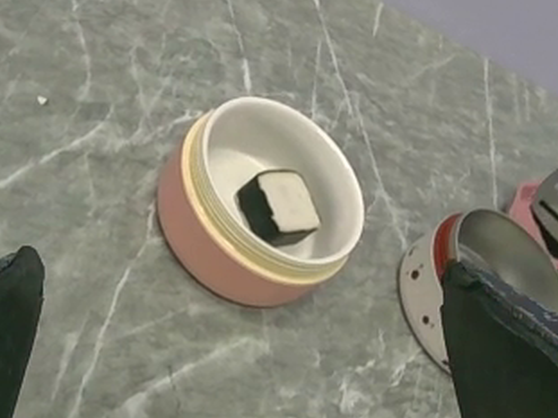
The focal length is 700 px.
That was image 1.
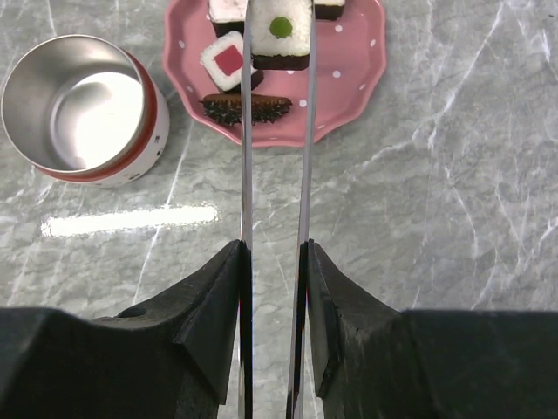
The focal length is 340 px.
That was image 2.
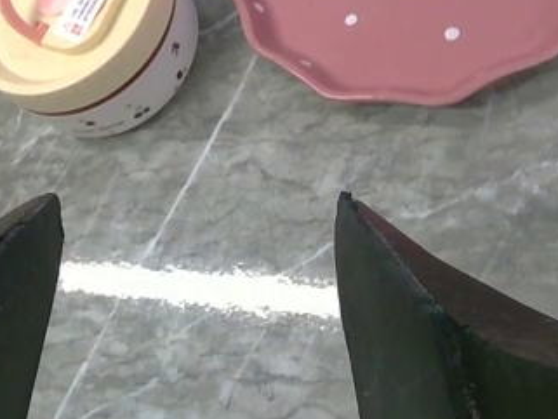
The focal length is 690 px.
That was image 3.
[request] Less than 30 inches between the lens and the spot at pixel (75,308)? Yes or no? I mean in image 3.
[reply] Yes.
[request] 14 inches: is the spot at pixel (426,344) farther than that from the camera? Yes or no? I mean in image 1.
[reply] Yes.
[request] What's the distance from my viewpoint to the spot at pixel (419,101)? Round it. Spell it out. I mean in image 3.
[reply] Twelve inches.
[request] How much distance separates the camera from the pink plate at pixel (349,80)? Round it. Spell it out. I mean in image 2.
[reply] Twelve inches.
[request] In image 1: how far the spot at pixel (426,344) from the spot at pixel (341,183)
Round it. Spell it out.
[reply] Five inches.
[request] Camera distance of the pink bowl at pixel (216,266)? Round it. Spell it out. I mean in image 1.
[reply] Fifteen inches.
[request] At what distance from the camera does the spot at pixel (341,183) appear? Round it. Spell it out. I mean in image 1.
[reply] Seventeen inches.
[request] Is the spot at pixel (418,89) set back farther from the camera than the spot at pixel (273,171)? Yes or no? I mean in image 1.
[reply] Yes.
